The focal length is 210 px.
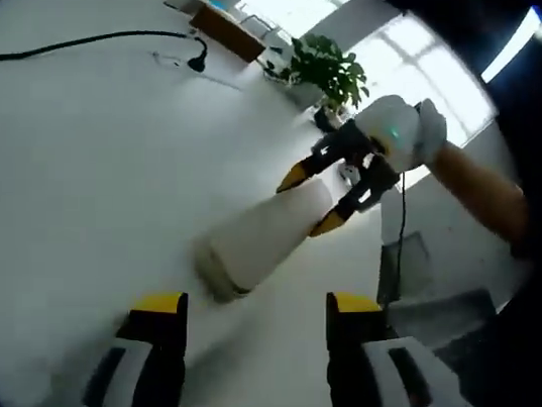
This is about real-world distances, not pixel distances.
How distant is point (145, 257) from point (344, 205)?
0.211m

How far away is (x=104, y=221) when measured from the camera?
11.7 centimetres

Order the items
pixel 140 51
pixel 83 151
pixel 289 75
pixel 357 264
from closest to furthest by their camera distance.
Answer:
pixel 83 151 < pixel 140 51 < pixel 357 264 < pixel 289 75

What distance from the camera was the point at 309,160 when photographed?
0.821 feet

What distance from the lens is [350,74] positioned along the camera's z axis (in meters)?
0.767

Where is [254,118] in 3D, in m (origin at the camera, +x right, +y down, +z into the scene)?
(-0.033, -0.174, 0.413)

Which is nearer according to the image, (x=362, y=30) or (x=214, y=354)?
(x=214, y=354)

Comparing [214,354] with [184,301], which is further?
[214,354]

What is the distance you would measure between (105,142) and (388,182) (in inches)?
11.47

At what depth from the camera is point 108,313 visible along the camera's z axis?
89 millimetres

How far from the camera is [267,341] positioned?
164 millimetres

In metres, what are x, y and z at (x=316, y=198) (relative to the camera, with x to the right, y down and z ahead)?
(0.067, -0.007, 0.311)

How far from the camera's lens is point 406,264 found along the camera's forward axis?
4.387 feet

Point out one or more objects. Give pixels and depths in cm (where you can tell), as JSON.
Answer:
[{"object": "black cable", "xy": [62, 45]}, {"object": "round white table", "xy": [72, 156]}, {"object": "wooden cabinet", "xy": [223, 31], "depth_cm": 57.4}, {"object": "leafy potted plant", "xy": [328, 64], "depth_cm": 74.7}]

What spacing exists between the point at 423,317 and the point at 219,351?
38.9 cm

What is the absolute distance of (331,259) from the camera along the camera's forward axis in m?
0.335

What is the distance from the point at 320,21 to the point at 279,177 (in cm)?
320.0

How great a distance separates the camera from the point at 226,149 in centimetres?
27.7
